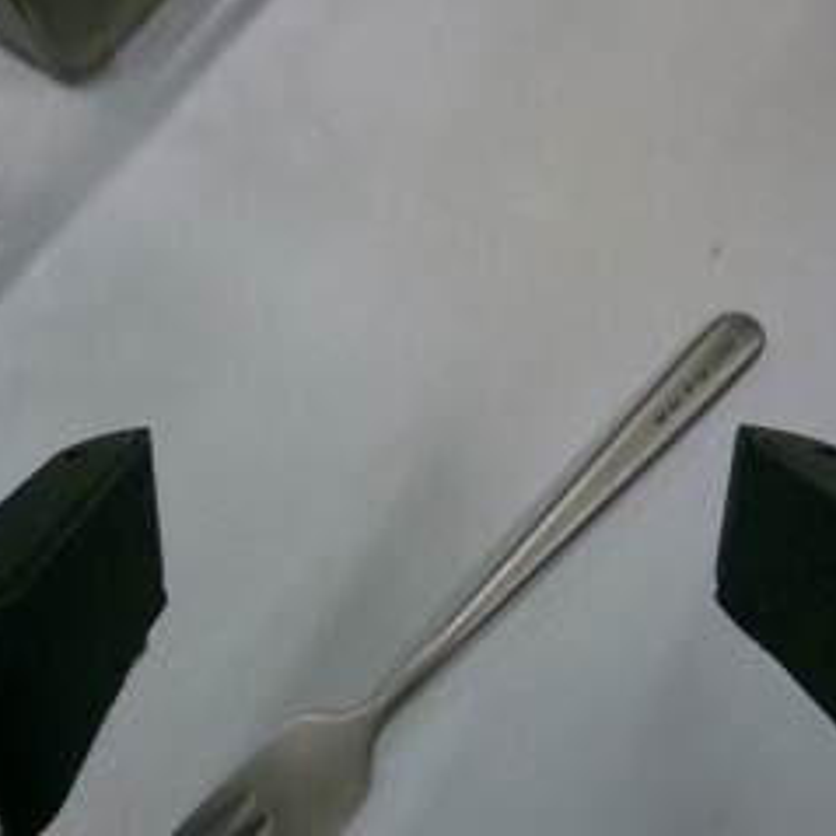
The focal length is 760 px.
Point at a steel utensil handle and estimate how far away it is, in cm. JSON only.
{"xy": [722, 351], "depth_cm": 18.2}
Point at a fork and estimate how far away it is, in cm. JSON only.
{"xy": [295, 792], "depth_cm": 15.4}
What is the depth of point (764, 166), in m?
0.197
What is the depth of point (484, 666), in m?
0.163
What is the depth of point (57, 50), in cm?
19.5
